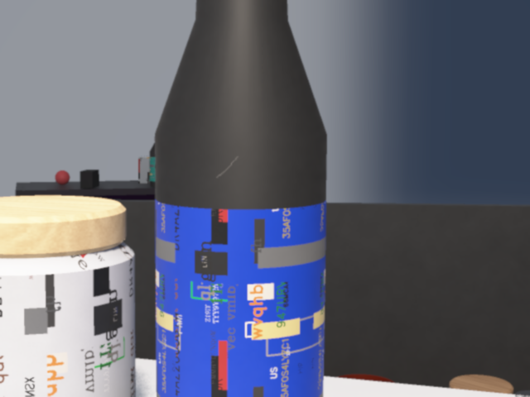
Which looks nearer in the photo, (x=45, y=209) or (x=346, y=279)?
(x=45, y=209)

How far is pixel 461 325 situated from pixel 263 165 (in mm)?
1209

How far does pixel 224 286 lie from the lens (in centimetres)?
28.7

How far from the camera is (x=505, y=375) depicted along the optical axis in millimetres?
1438

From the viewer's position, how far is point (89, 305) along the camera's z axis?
325mm

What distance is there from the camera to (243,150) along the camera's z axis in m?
0.282

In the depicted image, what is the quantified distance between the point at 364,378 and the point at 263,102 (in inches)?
38.28

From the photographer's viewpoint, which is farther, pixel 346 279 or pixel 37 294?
pixel 346 279

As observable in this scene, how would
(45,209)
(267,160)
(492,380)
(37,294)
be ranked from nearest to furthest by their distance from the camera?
(267,160) → (37,294) → (45,209) → (492,380)

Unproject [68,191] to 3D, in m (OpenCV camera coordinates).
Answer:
(-0.512, -0.018, 2.315)

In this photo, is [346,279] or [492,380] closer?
[492,380]

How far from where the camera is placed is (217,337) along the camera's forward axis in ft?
0.950

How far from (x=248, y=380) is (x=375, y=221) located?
1.140 m

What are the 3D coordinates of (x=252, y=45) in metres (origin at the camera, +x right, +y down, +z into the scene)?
(-0.004, -0.050, 0.289)

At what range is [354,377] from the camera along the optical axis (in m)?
1.208

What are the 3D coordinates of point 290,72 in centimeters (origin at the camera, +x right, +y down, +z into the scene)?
(0.8, -4.2, 29.4)

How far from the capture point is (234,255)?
0.938 feet

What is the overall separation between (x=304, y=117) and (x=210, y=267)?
0.058m

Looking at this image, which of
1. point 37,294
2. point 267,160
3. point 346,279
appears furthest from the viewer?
point 346,279

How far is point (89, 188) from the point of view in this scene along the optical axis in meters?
2.348

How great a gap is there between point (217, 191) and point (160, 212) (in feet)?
0.089

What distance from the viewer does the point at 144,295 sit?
1.444 m
